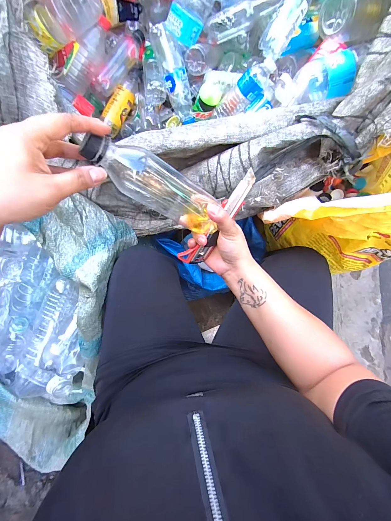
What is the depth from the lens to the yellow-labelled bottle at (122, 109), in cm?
68.6
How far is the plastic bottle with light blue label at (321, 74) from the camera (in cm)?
53.5
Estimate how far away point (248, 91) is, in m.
0.58
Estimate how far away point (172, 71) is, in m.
0.61
